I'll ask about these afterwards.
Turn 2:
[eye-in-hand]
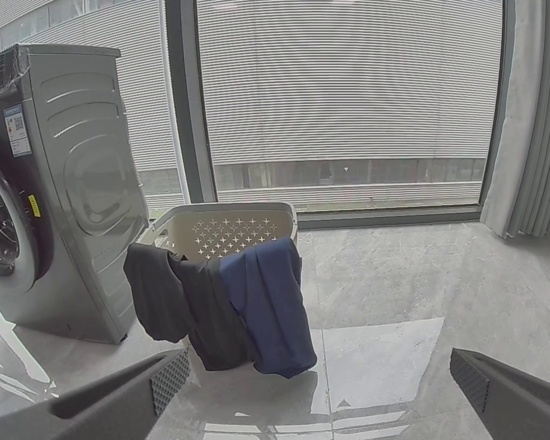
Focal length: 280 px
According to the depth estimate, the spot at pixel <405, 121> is 116.1 cm from the camera.
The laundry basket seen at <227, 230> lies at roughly 83.6 cm from the camera.
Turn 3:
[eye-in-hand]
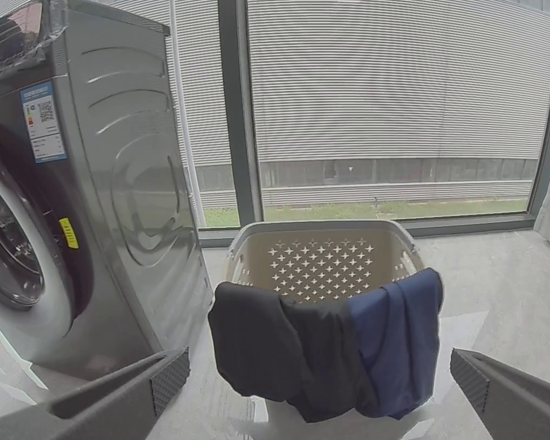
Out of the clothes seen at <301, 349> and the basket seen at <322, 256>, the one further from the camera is the basket.
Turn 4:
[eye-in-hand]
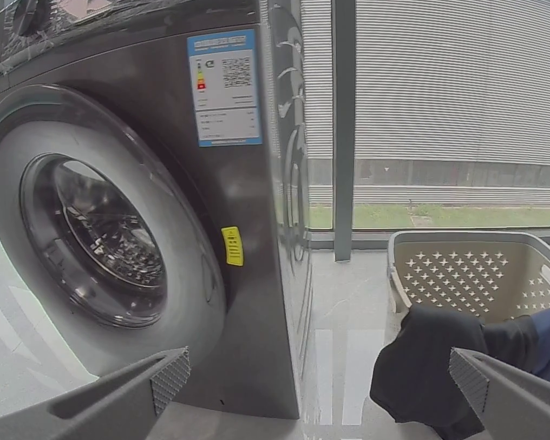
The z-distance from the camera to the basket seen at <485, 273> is 55.5 cm.
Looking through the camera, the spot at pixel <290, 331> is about 41.2 cm away.
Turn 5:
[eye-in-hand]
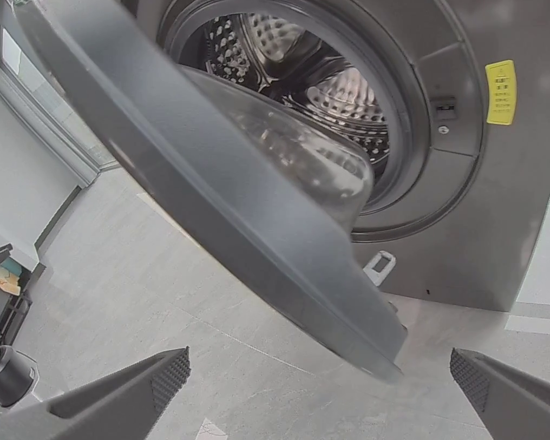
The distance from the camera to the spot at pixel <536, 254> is 43.9 cm.
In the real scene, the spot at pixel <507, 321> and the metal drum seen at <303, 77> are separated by 65.8 cm, point to point.
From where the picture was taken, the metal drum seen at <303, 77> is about 57.5 cm away.
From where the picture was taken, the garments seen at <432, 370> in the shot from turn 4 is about 34.7 cm away.
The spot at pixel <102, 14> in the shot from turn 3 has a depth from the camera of 36.7 cm.
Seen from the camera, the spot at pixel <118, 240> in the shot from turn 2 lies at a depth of 81.4 cm.
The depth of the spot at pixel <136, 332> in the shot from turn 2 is 83.2 cm.
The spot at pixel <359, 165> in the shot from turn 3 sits 113.2 cm from the camera.
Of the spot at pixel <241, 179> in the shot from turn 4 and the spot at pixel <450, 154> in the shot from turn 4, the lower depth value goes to the spot at pixel <241, 179> in the shot from turn 4.
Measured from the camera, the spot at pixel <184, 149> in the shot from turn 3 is 111.5 cm away.
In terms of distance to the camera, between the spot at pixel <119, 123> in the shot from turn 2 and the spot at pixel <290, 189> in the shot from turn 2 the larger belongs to the spot at pixel <290, 189> in the shot from turn 2.
